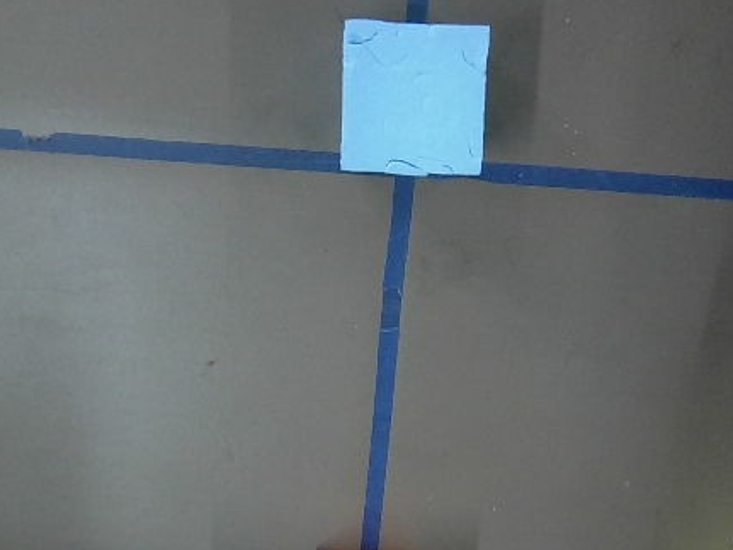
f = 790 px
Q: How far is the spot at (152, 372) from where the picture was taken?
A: Its depth is about 41.8 centimetres.
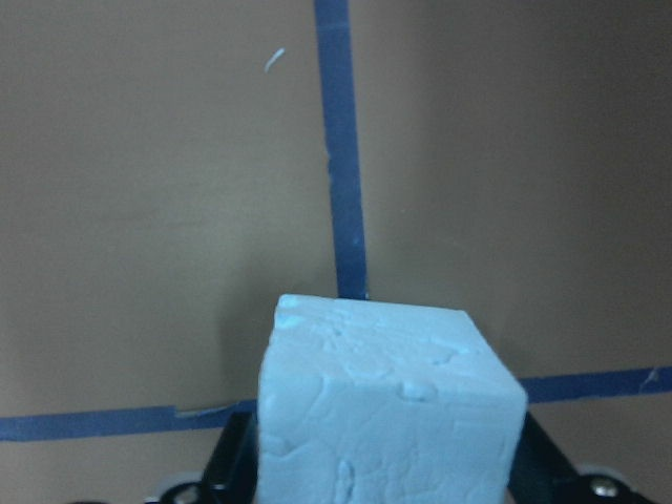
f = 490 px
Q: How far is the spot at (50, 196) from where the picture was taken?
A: Its depth is about 15.4 centimetres.
